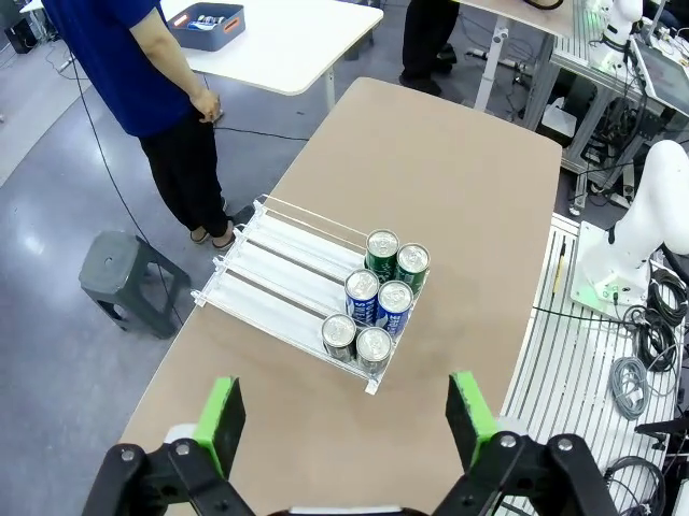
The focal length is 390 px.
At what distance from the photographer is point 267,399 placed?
63.2 centimetres

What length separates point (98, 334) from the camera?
5.252 feet

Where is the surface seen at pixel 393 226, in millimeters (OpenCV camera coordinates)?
(97, -69, 782)

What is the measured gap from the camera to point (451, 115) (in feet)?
3.074

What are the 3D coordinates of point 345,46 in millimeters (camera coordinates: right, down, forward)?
(-3, -677, 1102)

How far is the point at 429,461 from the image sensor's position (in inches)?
22.68

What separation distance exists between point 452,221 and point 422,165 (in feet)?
0.534

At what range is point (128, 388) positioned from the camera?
58.40 inches

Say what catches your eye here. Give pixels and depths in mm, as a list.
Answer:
- dispenser [270,270]: 738 mm

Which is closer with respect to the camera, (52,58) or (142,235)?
(142,235)

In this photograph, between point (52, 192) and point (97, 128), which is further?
point (97, 128)

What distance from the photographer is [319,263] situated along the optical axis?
74.1 centimetres

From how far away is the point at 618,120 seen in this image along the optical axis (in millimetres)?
1753

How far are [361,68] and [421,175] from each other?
77.68 inches

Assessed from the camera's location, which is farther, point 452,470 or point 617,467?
point 617,467

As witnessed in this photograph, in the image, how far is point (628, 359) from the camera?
2.430ft

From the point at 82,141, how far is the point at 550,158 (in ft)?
9.267

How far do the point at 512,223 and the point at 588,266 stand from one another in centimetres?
26.8
